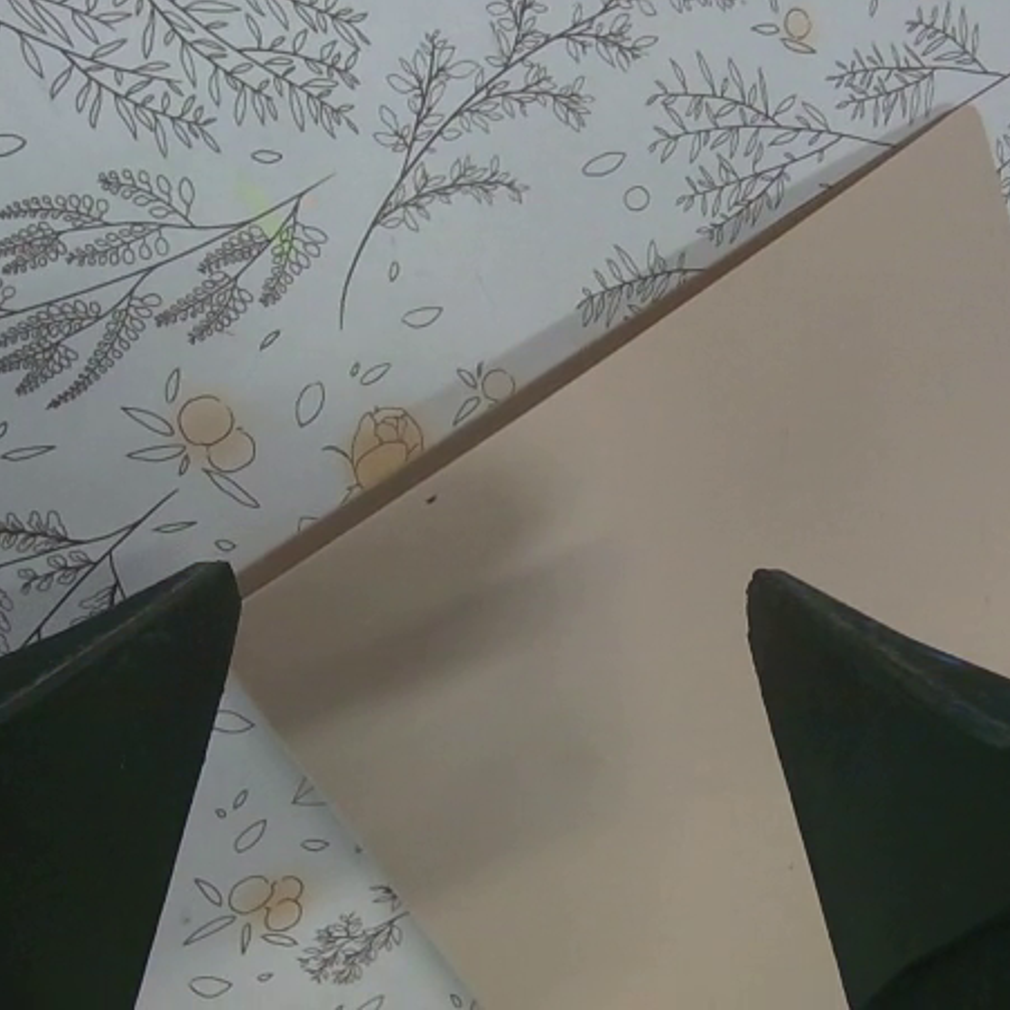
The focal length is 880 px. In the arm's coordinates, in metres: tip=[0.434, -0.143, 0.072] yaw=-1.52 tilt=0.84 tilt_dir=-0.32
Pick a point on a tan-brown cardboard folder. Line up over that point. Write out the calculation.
Tan-brown cardboard folder: at (507, 675)
Where the gripper would land: (416, 542)
Offset right in the image: about 0.021 m
Offset up in the image: about -0.033 m
Image right, in the arm's axes = (cos(yaw), sin(yaw)) = (cos(-1.52), sin(-1.52)) = (0.051, -0.999)
Image up, in the arm's axes = (-sin(yaw), cos(yaw)) = (0.999, 0.051)
Move = offset right * image right + offset up * image up = 0.021 * (0.051, -0.999) + (-0.033) * (0.999, 0.051) = (-0.032, -0.023) m
New position = tip + move = (0.434, -0.143) + (-0.032, -0.023) = (0.402, -0.166) m
Distance to move = sqrt((-0.032)^2 + (-0.023)^2) = 0.039 m
Already lined up (within 0.02 m)? 0.039 >= 0.02, so no
